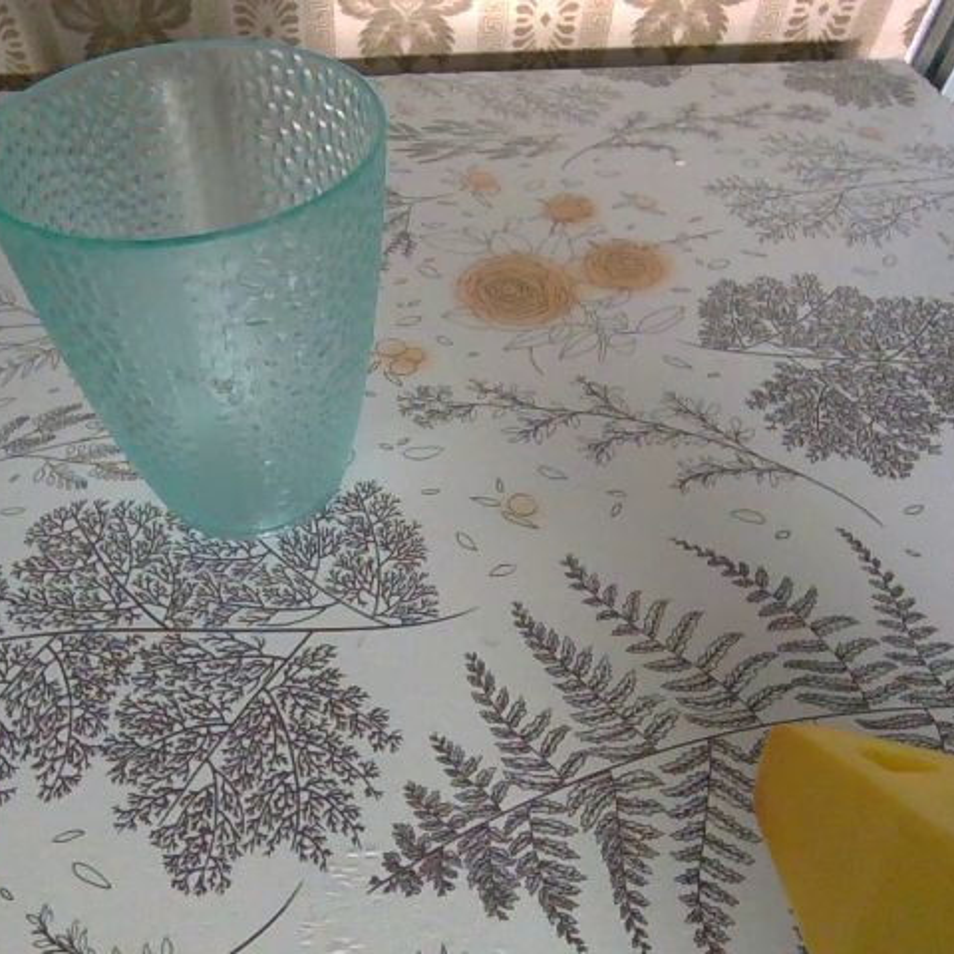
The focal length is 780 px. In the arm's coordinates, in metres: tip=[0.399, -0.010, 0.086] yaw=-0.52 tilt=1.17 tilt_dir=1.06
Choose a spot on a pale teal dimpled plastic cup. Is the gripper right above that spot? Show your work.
Pale teal dimpled plastic cup: at (189, 279)
Spot straight below the gripper: (383, 915)
Gap right in the image ≈ -0.027 m
Gap up in the image ≈ 0.071 m
Image right, in the arm's axes = (cos(yaw), sin(yaw)) = (cos(-0.52), sin(-0.52)) = (0.868, -0.497)
Image up, in the arm's axes = (-sin(yaw), cos(yaw)) = (0.497, 0.868)
Move = gap right × image right + gap up × image up = -0.027 × (0.868, -0.497) + 0.071 × (0.497, 0.868) = (0.012, 0.075) m
Target = tip + move = (0.399, -0.010) + (0.012, 0.075) = (0.411, 0.065) m
Length of the move = √(0.012² + 0.075²) = 0.076 m
Lined up (within 0.02 m)? 0.076 ≥ 0.02, so no
